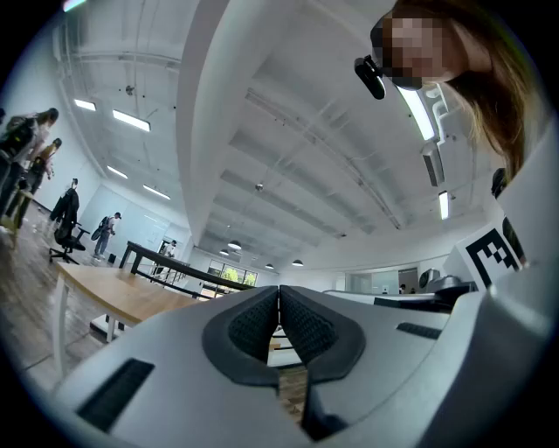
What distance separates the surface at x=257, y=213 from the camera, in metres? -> About 5.578 m
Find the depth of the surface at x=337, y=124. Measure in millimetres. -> About 1961 mm
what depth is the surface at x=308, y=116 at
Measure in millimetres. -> About 1962 mm
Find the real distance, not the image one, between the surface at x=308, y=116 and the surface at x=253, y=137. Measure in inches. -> About 50.4 in
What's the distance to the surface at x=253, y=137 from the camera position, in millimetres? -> About 2629 mm
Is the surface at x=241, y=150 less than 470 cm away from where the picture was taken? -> Yes
